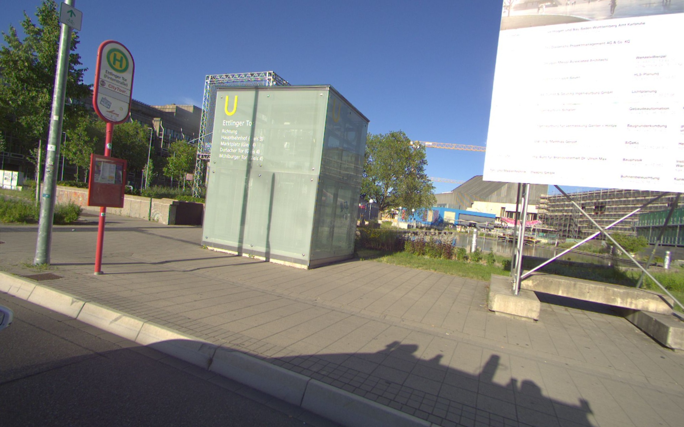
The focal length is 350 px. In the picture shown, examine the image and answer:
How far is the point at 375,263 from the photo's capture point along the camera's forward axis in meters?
10.5

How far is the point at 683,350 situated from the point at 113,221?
16038 mm

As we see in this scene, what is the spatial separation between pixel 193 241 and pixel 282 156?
4539 mm

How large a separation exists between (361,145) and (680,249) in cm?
6018

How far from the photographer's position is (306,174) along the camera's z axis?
27.2ft

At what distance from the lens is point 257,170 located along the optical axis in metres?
8.89

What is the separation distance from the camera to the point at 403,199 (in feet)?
256

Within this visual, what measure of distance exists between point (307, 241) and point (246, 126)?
11.0 feet

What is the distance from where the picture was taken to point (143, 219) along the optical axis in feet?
48.7

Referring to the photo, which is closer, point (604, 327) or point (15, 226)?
point (604, 327)

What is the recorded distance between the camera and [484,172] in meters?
6.26

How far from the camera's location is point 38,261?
537 cm

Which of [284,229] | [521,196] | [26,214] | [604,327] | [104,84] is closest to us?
[104,84]

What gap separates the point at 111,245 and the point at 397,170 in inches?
2818

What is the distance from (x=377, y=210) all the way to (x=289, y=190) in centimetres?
6554

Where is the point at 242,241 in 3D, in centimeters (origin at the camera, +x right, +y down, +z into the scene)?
(-261, 46, 904)

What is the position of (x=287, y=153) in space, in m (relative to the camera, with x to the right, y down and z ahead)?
(-1.37, -1.63, 8.55)

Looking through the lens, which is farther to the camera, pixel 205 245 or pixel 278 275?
pixel 205 245

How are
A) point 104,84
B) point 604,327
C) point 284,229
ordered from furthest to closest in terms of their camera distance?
1. point 284,229
2. point 604,327
3. point 104,84

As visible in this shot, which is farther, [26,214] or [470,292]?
[26,214]

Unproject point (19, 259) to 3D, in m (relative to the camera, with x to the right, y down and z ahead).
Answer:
(-5.35, 0.57, 5.81)

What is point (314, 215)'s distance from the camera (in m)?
8.16

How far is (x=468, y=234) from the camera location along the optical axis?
70499mm
